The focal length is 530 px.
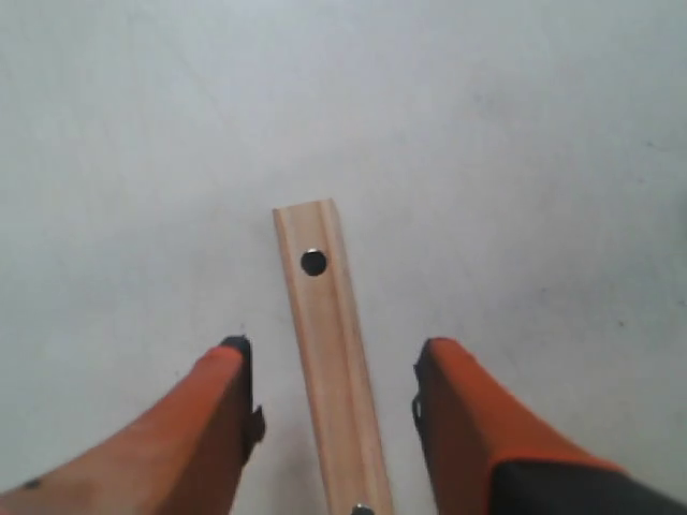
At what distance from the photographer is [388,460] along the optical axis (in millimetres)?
160

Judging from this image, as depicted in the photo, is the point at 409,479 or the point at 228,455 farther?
the point at 409,479

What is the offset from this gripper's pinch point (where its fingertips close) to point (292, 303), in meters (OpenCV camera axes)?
(-0.014, -0.012, 0.032)

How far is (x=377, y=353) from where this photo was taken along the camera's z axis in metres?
0.159

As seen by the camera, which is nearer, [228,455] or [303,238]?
[228,455]

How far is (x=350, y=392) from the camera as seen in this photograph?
5.94 inches

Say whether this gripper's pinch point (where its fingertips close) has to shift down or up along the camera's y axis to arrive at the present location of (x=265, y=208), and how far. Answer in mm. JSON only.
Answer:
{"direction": "up", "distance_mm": 40}

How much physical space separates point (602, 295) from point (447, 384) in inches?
3.32

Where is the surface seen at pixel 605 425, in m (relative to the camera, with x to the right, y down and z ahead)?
(0.079, 0.057, 0.160)

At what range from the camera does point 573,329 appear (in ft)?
0.520

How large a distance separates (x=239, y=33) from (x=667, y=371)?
6.34 inches

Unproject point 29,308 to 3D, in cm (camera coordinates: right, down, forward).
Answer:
(-9.3, 2.2, 15.8)

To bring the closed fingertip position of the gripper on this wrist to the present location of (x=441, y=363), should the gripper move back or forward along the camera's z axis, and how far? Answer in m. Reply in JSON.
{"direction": "back", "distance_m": 0.017}

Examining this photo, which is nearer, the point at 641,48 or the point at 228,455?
the point at 228,455

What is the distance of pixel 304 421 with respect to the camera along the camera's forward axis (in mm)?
159

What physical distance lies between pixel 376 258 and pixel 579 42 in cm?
8.6

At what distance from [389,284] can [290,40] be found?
78 mm

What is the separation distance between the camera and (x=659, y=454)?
0.160 meters

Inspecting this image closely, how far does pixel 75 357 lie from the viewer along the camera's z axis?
15.9 centimetres

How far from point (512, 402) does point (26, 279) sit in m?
0.141

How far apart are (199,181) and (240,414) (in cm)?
7.7

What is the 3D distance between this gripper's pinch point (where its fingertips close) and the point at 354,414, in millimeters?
36

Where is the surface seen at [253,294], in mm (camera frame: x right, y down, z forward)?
(-26, 18, 158)

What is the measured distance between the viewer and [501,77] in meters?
0.156

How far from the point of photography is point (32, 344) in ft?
0.521
